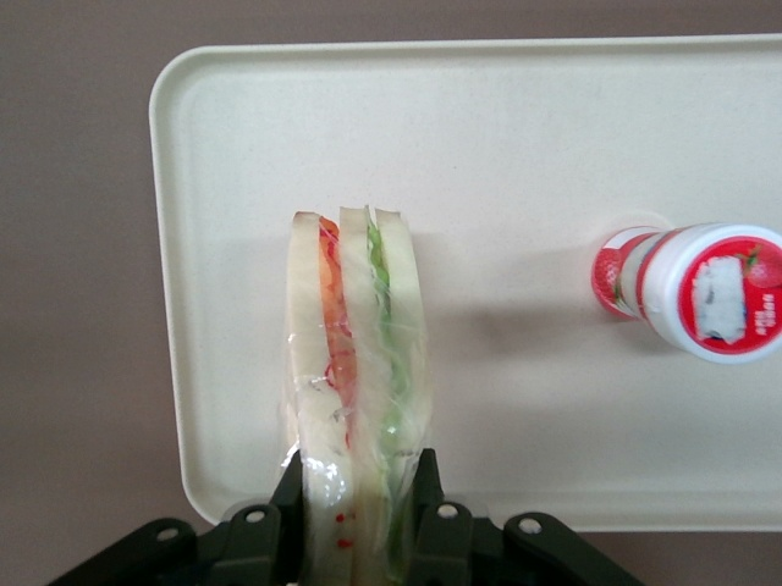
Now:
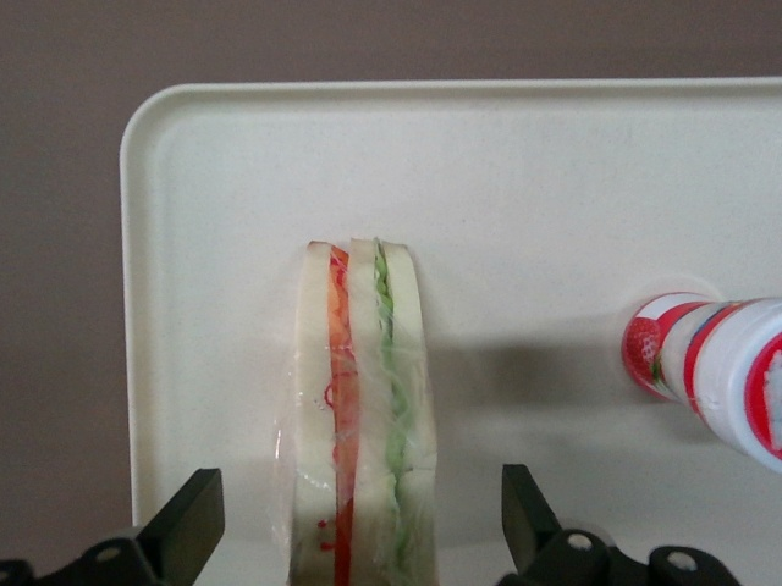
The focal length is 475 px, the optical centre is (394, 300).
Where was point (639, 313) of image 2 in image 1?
[605, 245]
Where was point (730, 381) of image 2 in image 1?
[666, 289]
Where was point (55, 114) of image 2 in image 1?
[84, 75]
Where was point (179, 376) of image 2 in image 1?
[209, 310]
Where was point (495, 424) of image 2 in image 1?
[483, 343]
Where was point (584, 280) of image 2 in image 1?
[559, 217]
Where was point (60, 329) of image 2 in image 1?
[101, 271]
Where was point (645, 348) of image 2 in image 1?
[609, 273]
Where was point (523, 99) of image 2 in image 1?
[507, 57]
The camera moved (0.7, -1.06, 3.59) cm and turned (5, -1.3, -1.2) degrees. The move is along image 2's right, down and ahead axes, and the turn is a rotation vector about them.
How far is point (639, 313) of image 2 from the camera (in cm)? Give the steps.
Match in image 1: (605, 245)
Lens distortion: small
With the camera's turn undone = (605, 245) rotated by (-5, 1.3, 1.2) degrees = (617, 291)
Parallax in x = 617 - 639 = -22 px
Pixels from centre = 617 - 394 = 223 px
Depth = (focal length * move right - pixels from centre * move ahead) / parallax = (475 * 0.7 - 223 * 3.59) / (-22) = (332.5 - 800.57) / (-22) = -468.07 / (-22) = 21.3 cm
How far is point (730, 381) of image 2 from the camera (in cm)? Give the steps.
Match in image 1: (666, 289)
Lens distortion: small
With the camera's turn undone = (666, 289) rotated by (-5, 1.3, 1.2) degrees = (681, 337)
Parallax in x = 681 - 730 = -49 px
Pixels from centre = 681 - 394 = 287 px
Depth = (focal length * move right - pixels from centre * move ahead) / parallax = (475 * 0.7 - 287 * 3.59) / (-49) = (332.5 - 1030.33) / (-49) = -697.83 / (-49) = 14.2 cm
